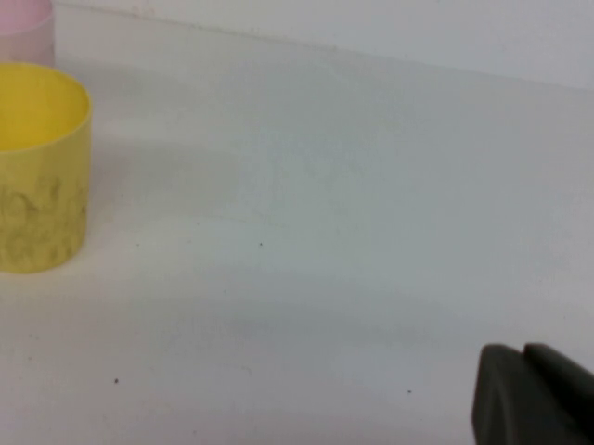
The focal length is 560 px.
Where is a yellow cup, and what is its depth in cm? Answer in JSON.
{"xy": [38, 168], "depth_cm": 24.2}
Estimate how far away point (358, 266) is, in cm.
34.1
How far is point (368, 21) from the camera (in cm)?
55.3
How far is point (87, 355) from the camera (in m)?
0.265
